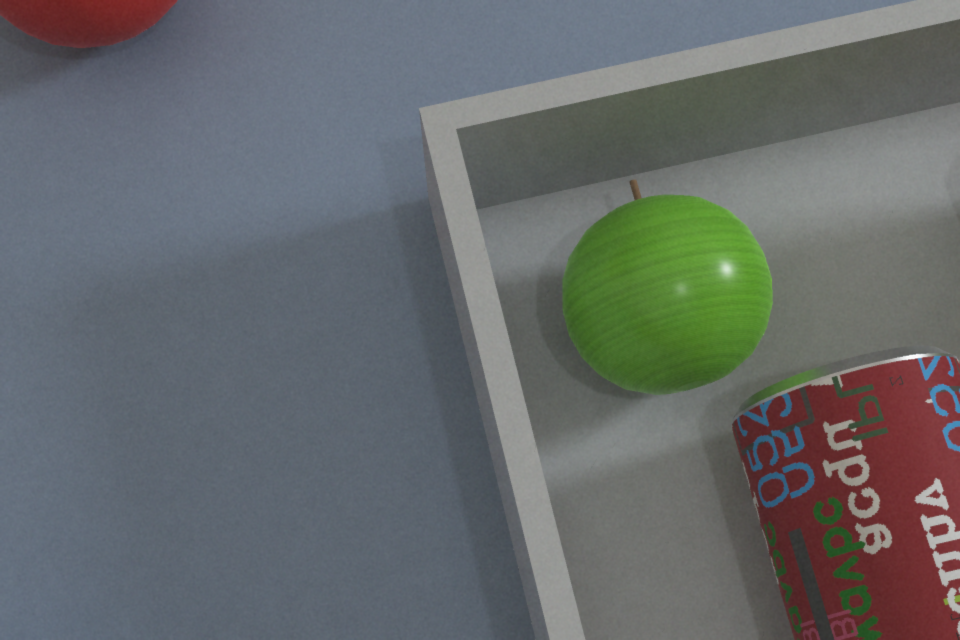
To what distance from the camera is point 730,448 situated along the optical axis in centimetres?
48.8

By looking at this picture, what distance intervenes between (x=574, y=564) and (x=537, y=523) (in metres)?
0.074

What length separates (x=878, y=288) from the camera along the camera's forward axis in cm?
50.5

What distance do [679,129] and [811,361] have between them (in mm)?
94

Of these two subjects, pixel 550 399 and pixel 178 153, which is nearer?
pixel 550 399

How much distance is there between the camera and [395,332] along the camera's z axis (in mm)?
504

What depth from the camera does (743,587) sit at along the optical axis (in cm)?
47.4

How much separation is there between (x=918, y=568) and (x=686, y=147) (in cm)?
17.5

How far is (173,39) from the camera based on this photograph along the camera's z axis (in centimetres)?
53.9

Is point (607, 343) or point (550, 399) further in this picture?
point (550, 399)

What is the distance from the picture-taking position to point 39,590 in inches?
18.79

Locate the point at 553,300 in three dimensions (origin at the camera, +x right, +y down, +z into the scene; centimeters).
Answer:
(2.6, -0.7, 50.4)

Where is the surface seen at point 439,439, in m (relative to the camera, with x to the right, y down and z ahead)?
(-0.014, 0.042, 0.492)

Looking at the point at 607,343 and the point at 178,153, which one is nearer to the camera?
the point at 607,343

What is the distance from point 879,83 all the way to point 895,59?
17 millimetres

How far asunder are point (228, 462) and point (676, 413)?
156 millimetres

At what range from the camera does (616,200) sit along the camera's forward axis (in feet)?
1.690

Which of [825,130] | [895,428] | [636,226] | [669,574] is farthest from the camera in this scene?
[825,130]

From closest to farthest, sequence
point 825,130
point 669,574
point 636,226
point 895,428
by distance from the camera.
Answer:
point 895,428, point 636,226, point 669,574, point 825,130

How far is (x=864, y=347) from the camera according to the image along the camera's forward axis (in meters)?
0.498

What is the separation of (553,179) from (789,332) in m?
0.100

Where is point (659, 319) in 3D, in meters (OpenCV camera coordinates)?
(0.055, 0.000, 0.435)

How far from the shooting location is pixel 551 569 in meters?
0.404
